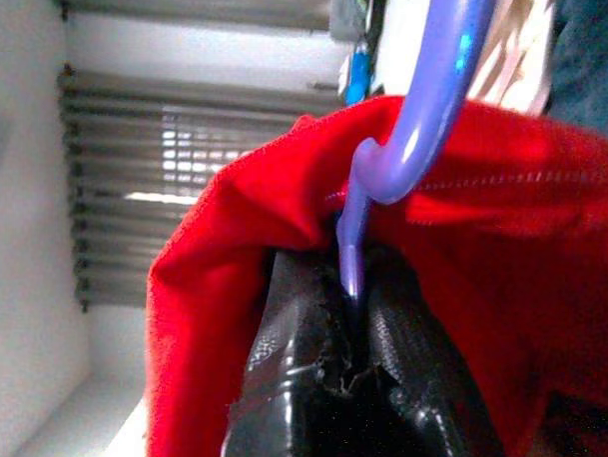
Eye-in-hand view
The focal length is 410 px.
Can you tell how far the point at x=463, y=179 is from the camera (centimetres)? 7.9 cm.
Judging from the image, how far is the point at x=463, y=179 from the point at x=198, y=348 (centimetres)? 6.5 cm.
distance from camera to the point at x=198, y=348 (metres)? 0.088 m.
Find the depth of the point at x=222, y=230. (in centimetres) 8.1 cm.
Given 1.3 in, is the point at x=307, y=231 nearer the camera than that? No.
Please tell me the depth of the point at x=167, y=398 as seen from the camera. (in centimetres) 8.5 cm.
